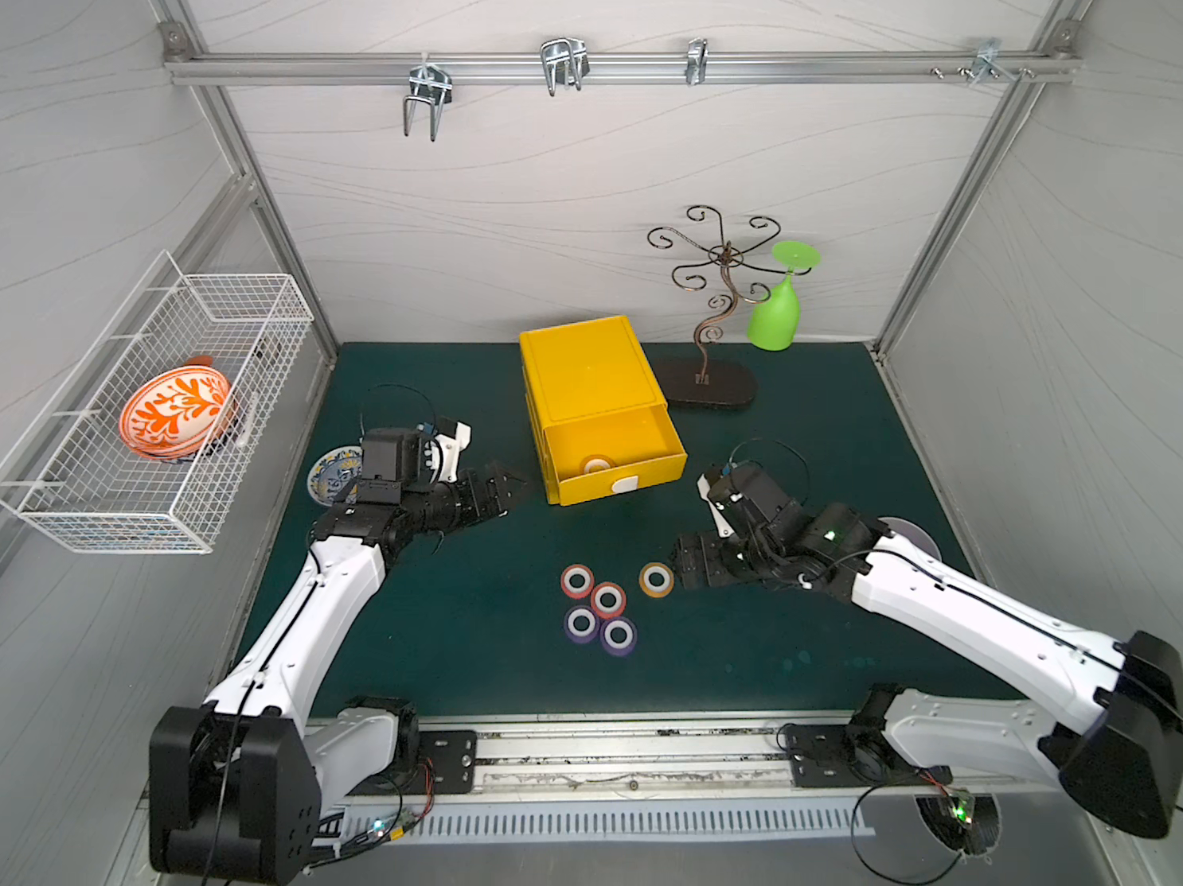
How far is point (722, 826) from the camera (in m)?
0.711
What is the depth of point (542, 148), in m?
0.940
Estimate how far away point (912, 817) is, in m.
0.715
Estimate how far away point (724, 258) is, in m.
0.927
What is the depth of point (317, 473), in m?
0.989
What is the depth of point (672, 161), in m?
0.961
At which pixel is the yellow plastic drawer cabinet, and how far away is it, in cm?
(599, 414), 82.5 cm
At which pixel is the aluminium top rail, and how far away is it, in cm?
(191, 68), 79.3 cm
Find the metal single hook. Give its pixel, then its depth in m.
(696, 68), 0.796 m
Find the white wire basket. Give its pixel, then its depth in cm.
(158, 433), 66.4 cm
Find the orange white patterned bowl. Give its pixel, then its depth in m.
(169, 414), 0.679 m
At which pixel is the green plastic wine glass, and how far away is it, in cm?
(771, 321), 97.3 cm
